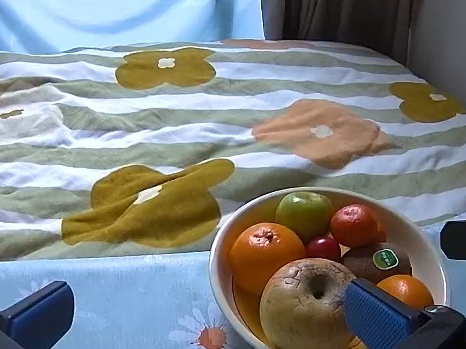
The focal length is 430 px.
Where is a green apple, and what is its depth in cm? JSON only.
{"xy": [306, 213], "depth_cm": 35.6}
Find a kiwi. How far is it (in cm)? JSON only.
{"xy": [374, 262], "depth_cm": 32.0}
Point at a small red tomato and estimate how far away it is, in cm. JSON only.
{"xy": [322, 246], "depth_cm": 33.8}
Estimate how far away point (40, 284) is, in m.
0.349
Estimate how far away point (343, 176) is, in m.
0.779
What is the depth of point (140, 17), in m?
1.480
